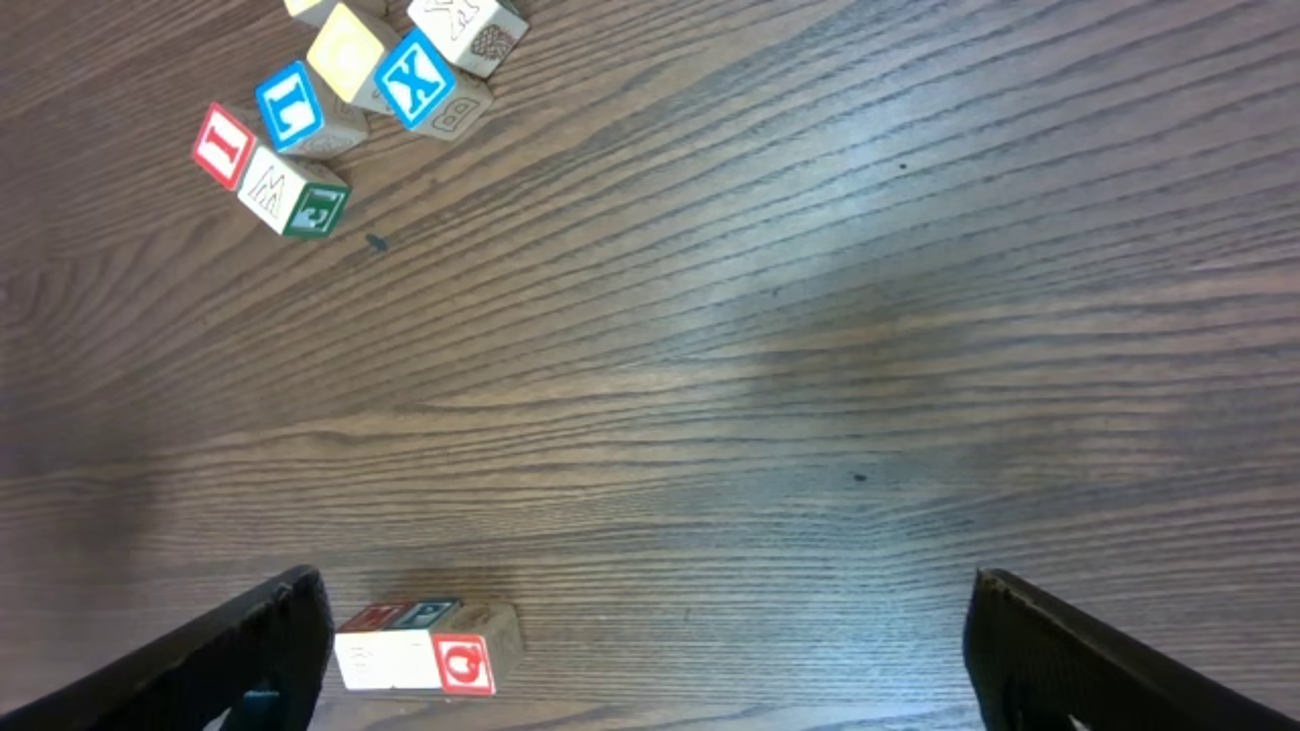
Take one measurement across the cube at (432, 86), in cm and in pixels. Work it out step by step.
Actual size ~ 2.9 cm
Opposite edges: (403, 120), (450, 67)
Apparent size = sqrt((450 - 403)**2 + (120 - 67)**2) = 71 px
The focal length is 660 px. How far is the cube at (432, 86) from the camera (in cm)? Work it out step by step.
Distance = focal length * actual size / apparent size = 660 * 2.9 / 71 = 27.0 cm
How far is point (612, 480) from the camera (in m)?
0.301
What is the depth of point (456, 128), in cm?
28.8
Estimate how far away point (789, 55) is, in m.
0.249
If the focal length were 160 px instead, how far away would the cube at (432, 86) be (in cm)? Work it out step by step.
Distance = focal length * actual size / apparent size = 160 * 2.9 / 71 = 6.5 cm
